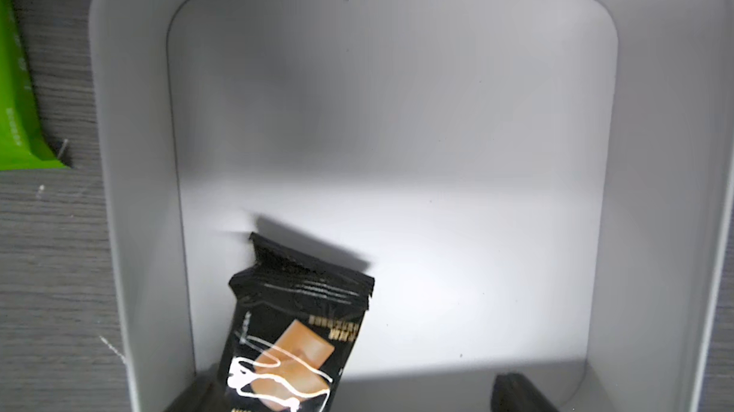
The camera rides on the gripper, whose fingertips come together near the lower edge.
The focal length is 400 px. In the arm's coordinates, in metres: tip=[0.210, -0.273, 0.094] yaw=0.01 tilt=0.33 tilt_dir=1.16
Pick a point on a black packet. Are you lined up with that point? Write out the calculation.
Black packet: at (288, 372)
Spot straight below the gripper: (326, 297)
Offset right in the picture ≈ -0.014 m
Offset up in the picture ≈ -0.023 m
Picture right, in the arm's axes = (cos(yaw), sin(yaw)) = (cos(0.01), sin(0.01)) = (1.000, 0.010)
Picture up, in the arm's axes = (-sin(yaw), cos(yaw)) = (-0.010, 1.000)
Move = offset right * picture right + offset up * picture up = -0.014 * (1.000, 0.010) + (-0.023) * (-0.010, 1.000) = (-0.014, -0.023) m
Target = tip + move = (0.210, -0.273) + (-0.014, -0.023) = (0.196, -0.296) m
Distance to move = sqrt((-0.014)^2 + (-0.023)^2) = 0.027 m
Lined up (within 0.02 m)? 0.027 >= 0.02, so no
